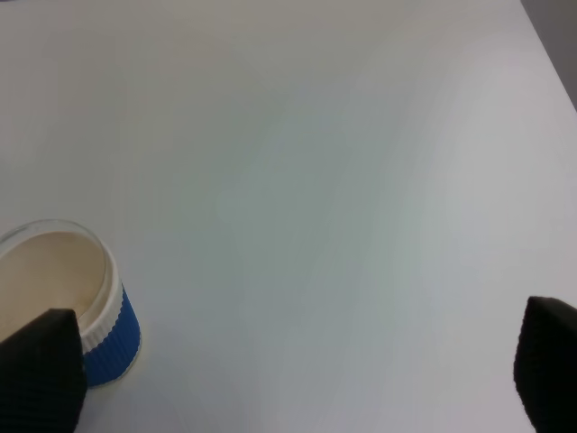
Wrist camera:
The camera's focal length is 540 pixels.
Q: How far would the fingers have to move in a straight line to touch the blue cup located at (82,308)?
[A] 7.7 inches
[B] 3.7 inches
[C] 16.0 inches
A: A
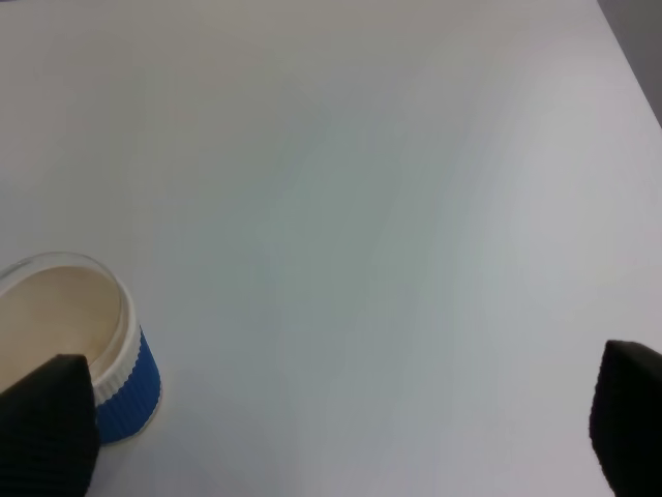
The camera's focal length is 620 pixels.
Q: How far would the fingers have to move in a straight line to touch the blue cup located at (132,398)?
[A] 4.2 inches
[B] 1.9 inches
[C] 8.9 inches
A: C
